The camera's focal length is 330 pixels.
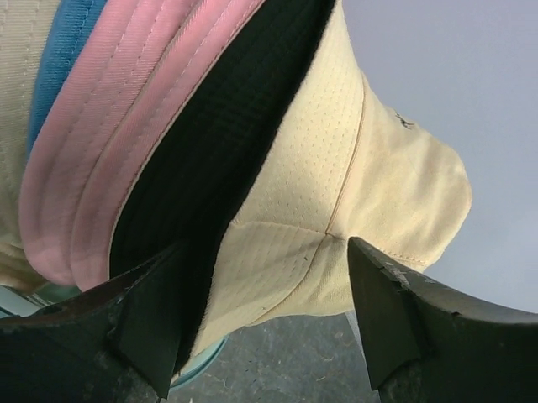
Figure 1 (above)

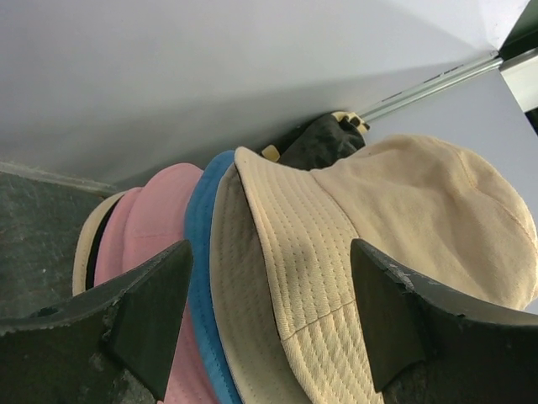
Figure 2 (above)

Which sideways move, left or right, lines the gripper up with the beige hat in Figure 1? right
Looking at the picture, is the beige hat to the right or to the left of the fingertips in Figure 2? left
